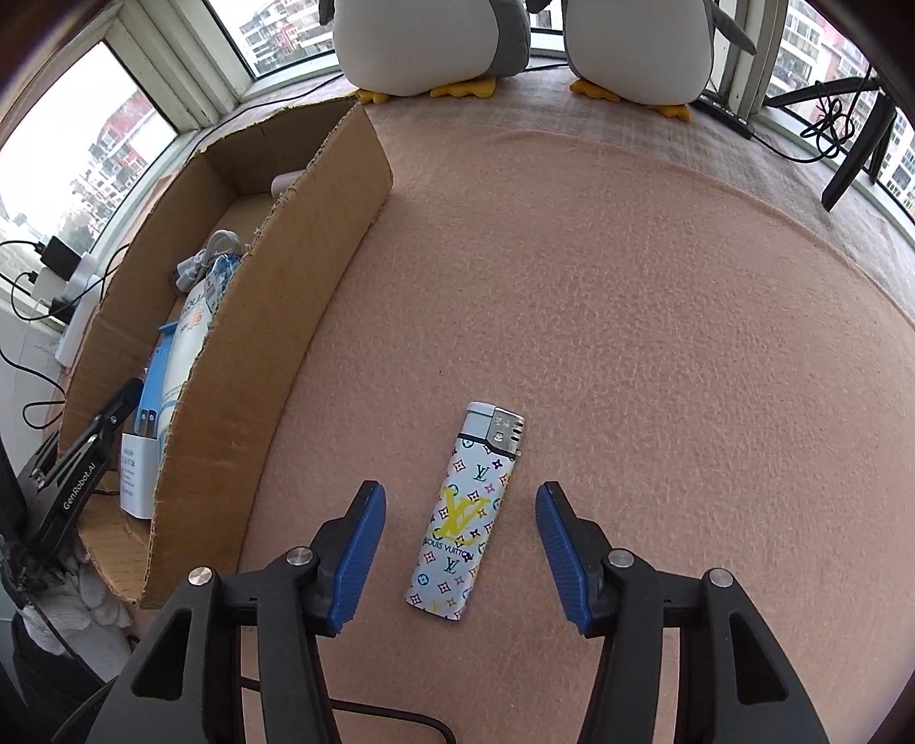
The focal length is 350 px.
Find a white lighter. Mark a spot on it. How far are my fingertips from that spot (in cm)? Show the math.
Where the fingertips would meet: at (462, 495), depth ≈ 12.9 cm
White lighter: at (487, 448), depth ≈ 12.6 cm
Forward = object depth - fingertip depth = 12.6 - 12.9 = -0.3 cm
Right of the fingertips ≈ 0.9 cm
Down from the fingertips ≈ -1.8 cm
Total distance = √(forward² + right² + down²) = √((-0.3)² + 0.9² + (-1.8)²) = 2.0 cm
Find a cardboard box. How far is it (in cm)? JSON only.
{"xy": [303, 238], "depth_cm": 12.5}
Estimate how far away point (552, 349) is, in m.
0.142
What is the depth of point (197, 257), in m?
0.177
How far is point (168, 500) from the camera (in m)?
0.088
